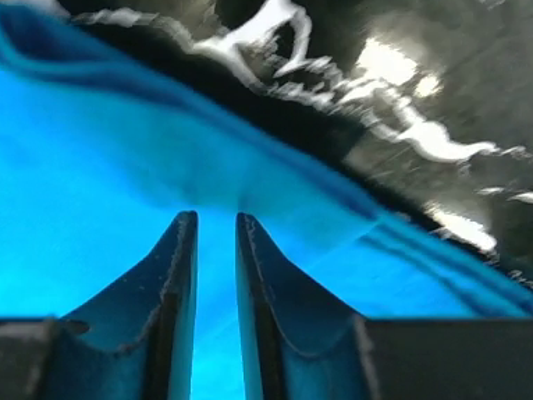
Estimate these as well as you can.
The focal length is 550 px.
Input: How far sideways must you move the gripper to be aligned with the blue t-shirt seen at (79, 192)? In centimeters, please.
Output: 4.2 left
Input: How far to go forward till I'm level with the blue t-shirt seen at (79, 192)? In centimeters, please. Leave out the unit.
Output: 1.8
